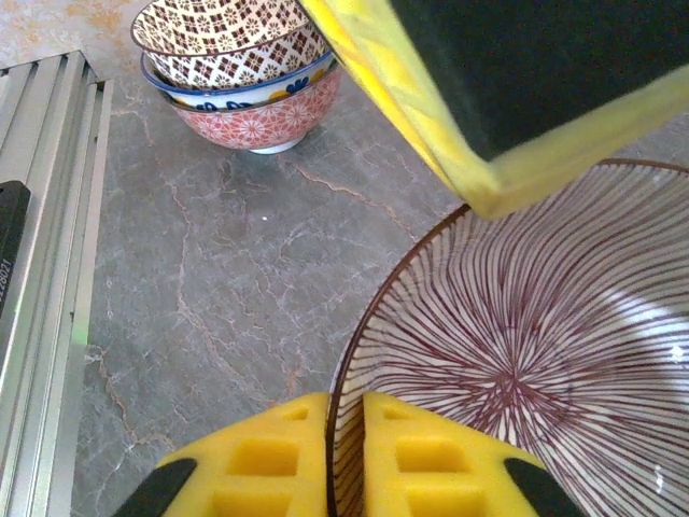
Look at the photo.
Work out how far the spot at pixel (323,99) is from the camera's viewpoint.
24.6 centimeters
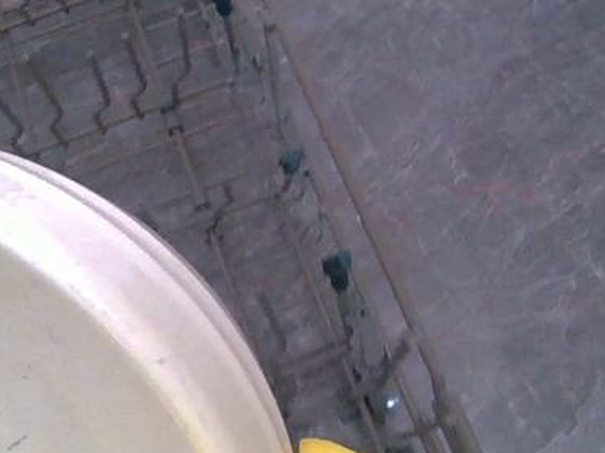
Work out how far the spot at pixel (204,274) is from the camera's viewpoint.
39.8 centimeters
